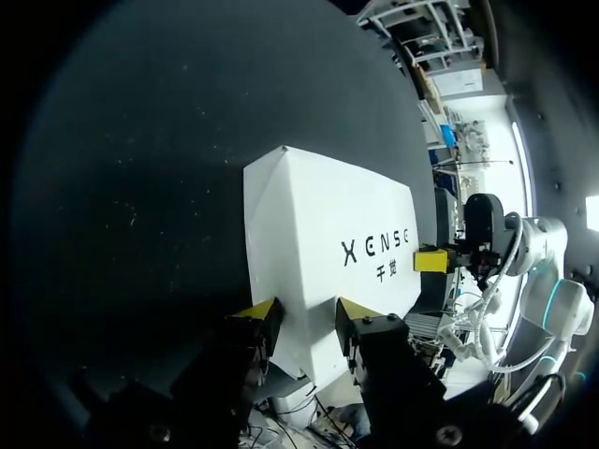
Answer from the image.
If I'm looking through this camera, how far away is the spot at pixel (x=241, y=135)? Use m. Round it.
0.12 m.
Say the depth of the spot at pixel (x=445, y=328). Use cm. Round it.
130 cm.
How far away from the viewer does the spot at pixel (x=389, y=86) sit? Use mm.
343 mm.
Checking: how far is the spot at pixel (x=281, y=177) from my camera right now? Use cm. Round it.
10 cm.
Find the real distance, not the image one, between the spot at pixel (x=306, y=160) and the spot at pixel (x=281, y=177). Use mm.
18 mm.
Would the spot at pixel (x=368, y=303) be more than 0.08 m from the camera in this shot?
Yes.
